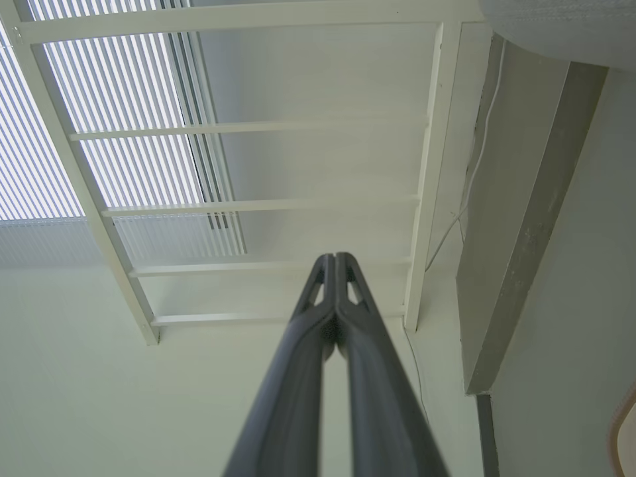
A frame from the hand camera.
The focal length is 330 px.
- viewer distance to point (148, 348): 104.1 centimetres.
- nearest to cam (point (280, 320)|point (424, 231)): Point (424, 231).
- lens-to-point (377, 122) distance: 70.3 centimetres.
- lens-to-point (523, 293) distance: 75.8 centimetres.
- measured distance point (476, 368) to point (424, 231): 44.4 centimetres.
